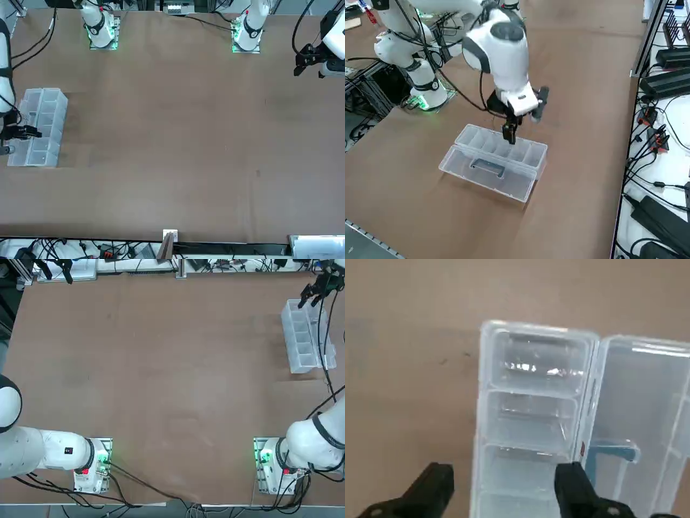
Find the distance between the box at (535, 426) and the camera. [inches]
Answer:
approx. 12.6 in
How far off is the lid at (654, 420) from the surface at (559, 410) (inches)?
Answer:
approx. 5.0 in
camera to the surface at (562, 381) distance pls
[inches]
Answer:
approx. 12.3 in
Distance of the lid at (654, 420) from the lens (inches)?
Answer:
approx. 12.6 in
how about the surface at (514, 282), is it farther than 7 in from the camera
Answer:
yes
